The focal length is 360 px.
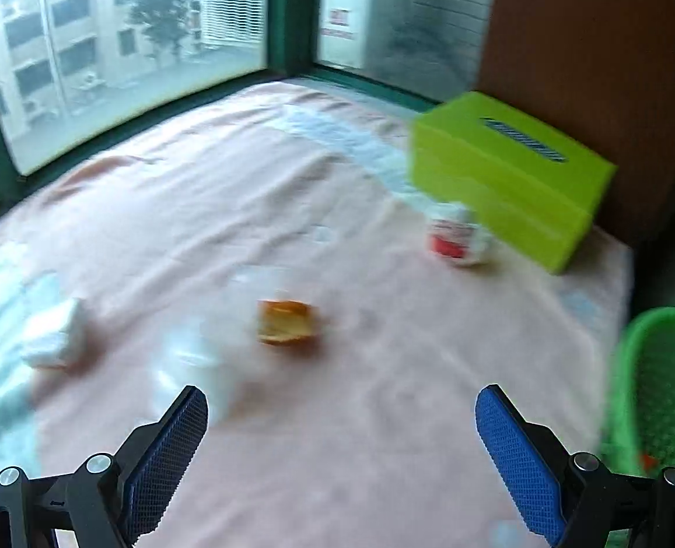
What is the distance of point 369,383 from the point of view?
0.245m

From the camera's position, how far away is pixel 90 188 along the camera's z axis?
1.334ft

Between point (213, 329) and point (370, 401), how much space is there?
0.134m

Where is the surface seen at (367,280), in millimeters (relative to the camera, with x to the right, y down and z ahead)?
(26, 5, 311)

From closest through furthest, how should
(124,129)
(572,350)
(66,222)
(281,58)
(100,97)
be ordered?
(572,350)
(66,222)
(100,97)
(124,129)
(281,58)

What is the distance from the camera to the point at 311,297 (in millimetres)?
296

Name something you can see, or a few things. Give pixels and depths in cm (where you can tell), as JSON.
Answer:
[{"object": "crumpled white tissue", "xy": [54, 336], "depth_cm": 21.6}, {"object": "clear plastic wrapper", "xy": [200, 356]}, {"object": "orange scrap", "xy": [284, 322], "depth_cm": 25.2}, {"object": "pink bed sheet", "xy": [340, 478], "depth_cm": 19.8}, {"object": "lime-green box", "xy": [509, 175], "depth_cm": 30.6}, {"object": "red-and-white wrapper", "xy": [457, 242], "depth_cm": 30.3}]

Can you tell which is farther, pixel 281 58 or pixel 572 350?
pixel 281 58

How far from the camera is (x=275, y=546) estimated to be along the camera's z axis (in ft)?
0.544

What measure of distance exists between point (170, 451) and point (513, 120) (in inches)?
17.26

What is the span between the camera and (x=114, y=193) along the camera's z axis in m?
0.396

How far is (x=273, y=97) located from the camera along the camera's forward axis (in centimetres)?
60.6

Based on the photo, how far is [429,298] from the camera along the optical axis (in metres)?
0.300

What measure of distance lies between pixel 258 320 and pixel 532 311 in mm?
242

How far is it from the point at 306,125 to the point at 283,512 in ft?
1.678

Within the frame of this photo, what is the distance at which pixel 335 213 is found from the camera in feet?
1.225

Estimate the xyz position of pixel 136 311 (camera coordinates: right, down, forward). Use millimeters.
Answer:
(-175, 31, 277)

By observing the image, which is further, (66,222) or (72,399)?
(66,222)
